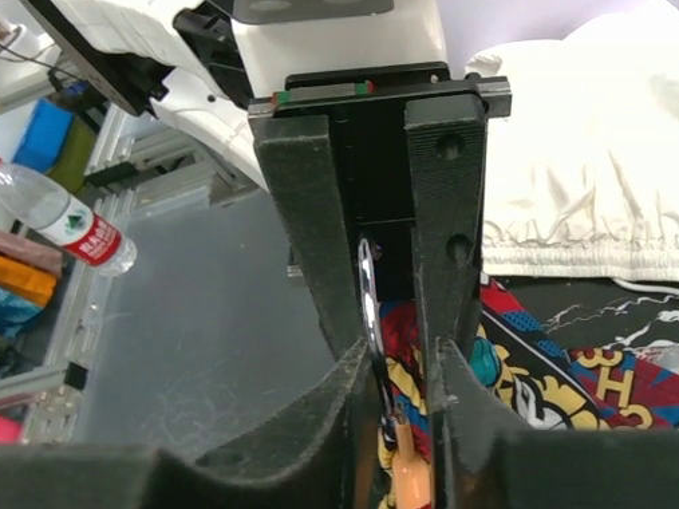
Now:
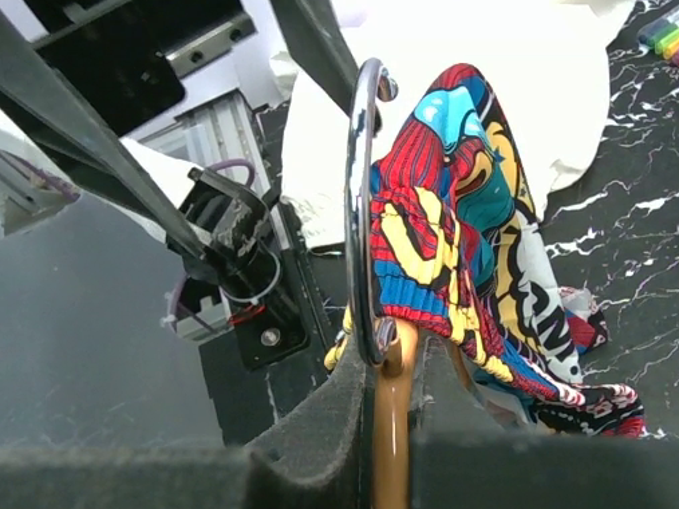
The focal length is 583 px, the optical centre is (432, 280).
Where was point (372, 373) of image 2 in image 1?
on the gripper
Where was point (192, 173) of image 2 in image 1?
hidden
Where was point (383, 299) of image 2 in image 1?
moved
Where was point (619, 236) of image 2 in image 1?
out of view
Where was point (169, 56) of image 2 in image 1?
hidden
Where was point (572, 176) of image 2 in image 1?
out of view
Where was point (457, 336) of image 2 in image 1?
moved
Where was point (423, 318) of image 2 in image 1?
moved
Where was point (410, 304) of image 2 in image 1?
moved
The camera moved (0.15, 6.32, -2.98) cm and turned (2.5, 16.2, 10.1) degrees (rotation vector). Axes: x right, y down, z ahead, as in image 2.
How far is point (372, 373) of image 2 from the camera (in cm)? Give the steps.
Same point in image 1: it moves with the camera, so can't triangulate
Depth ≈ 11.3 cm
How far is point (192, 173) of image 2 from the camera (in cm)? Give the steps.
Same point in image 1: hidden, so can't triangulate
Depth ≈ 50.6 cm
